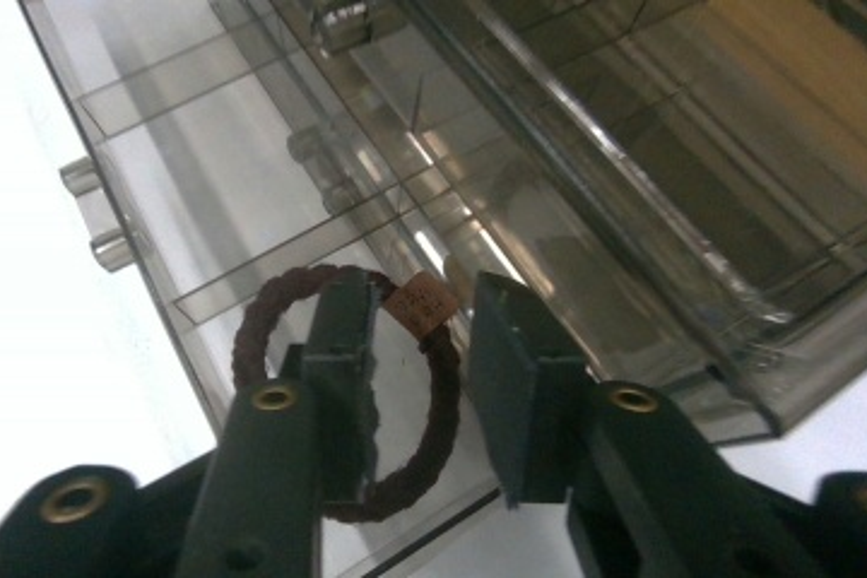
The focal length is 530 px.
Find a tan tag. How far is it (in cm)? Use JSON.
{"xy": [415, 299], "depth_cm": 11.7}
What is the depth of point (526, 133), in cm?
8.5
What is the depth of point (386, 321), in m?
0.177
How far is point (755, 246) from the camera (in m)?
0.193
